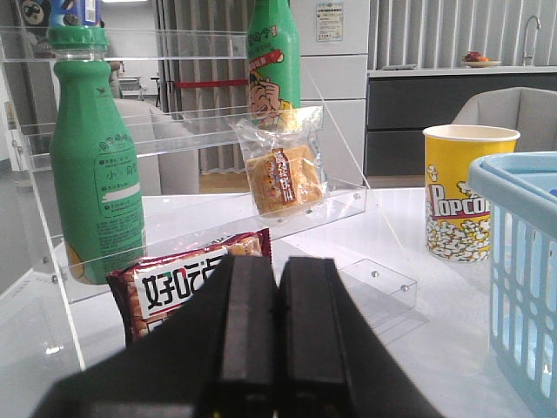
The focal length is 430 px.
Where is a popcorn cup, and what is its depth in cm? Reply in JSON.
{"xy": [457, 213], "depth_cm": 57.8}
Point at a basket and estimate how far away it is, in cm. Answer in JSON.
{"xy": [517, 182], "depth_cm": 31.3}
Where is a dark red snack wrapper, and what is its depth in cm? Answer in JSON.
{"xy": [157, 285], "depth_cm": 33.1}
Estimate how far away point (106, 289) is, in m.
0.352
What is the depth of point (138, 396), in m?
0.061
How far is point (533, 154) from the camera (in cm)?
40.1
